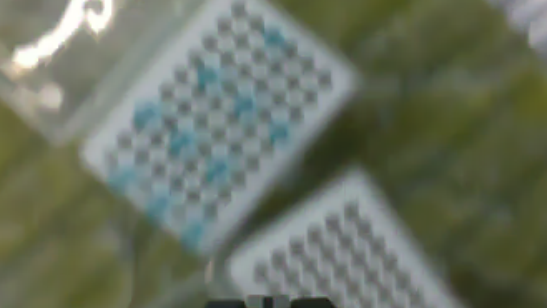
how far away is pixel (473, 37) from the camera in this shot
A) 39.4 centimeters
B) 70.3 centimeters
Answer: A
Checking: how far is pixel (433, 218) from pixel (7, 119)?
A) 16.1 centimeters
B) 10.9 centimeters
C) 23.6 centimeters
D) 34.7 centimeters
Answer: C
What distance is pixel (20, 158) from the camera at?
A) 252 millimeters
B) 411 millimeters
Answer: B
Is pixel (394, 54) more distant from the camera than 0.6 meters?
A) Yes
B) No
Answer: B
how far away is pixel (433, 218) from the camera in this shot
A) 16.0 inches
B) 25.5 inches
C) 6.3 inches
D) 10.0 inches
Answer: A
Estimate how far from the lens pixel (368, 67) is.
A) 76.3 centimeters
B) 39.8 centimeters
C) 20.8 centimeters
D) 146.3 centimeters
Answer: B
